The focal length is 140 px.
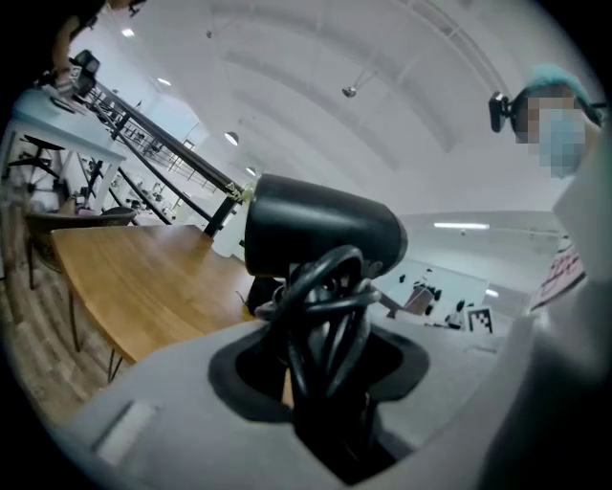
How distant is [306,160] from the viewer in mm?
4349

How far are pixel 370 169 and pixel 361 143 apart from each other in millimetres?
766

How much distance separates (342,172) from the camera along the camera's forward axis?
4.030m

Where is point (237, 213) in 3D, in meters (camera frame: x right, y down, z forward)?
(-0.312, -0.123, 0.557)

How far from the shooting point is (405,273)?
3.751 metres

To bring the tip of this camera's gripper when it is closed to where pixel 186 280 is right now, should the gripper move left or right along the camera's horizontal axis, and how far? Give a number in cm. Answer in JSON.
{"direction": "left", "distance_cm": 32.9}

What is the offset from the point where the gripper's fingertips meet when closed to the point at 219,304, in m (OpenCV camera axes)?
(-0.246, 0.105, 0.207)

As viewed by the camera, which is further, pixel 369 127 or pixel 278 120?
pixel 278 120

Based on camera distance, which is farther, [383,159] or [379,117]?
[383,159]

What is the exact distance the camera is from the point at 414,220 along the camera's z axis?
1.977 meters

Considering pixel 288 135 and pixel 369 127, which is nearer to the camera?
pixel 369 127

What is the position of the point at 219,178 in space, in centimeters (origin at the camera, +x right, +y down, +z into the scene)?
(-49.2, -34.4, 65.0)

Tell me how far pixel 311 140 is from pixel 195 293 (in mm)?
4359

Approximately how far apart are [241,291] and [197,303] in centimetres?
18.1

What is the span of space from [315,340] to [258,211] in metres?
0.089

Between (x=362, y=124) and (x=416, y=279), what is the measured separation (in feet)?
13.042

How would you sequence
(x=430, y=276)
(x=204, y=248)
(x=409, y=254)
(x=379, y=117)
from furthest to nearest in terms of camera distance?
(x=409, y=254) → (x=430, y=276) → (x=379, y=117) → (x=204, y=248)

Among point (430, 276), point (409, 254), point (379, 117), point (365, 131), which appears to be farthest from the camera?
point (409, 254)

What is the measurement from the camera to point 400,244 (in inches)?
4.25

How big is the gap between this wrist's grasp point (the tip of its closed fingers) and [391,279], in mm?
4717

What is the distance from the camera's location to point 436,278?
2.879m

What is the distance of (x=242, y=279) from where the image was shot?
512 mm

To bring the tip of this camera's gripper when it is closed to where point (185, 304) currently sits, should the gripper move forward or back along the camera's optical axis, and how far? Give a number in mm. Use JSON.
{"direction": "forward", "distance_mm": 125}

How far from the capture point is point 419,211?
1.763 metres

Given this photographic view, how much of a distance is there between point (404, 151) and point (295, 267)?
10.890ft

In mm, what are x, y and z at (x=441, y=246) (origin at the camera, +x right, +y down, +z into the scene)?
(3450, 83, 3108)

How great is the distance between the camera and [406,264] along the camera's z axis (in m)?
3.865
